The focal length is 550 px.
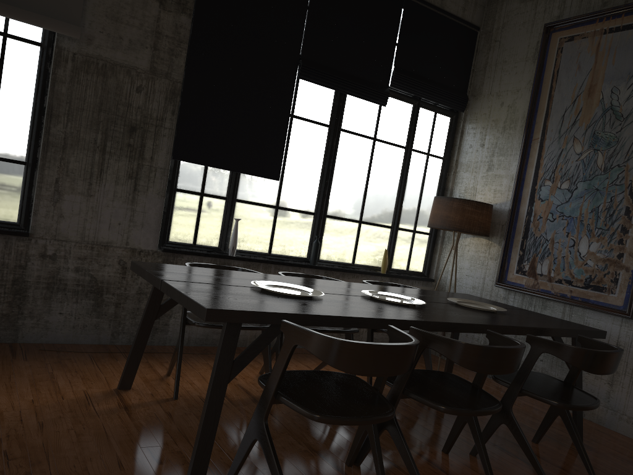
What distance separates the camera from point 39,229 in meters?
4.88

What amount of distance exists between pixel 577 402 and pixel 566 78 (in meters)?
3.86

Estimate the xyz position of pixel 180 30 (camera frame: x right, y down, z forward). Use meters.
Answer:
(-1.31, -2.16, 5.27)

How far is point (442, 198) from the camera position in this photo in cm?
652

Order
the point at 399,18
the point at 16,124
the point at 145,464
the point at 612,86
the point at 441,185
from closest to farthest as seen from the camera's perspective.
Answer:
1. the point at 145,464
2. the point at 16,124
3. the point at 612,86
4. the point at 399,18
5. the point at 441,185

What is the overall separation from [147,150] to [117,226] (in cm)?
78

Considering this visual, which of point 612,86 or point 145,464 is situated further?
point 612,86

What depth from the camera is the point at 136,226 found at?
531 centimetres

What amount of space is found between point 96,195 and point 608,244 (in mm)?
5007

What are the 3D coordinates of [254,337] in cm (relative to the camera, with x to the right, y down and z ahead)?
(-69, 93, 618)

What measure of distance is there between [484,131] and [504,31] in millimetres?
1276

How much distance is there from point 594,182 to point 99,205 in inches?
195

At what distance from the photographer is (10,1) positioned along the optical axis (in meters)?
4.48

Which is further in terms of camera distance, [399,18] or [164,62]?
[399,18]

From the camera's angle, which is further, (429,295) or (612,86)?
(612,86)

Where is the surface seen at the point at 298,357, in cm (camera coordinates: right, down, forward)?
(-20, 113, 608)

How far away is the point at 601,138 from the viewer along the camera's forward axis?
5675mm

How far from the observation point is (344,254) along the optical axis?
6784 millimetres

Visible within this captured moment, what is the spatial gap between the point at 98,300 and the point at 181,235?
1.03 meters

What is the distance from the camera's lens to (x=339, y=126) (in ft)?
21.1

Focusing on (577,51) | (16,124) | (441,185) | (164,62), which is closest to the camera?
(16,124)

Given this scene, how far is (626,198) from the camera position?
17.7 feet

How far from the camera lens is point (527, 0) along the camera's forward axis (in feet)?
22.1
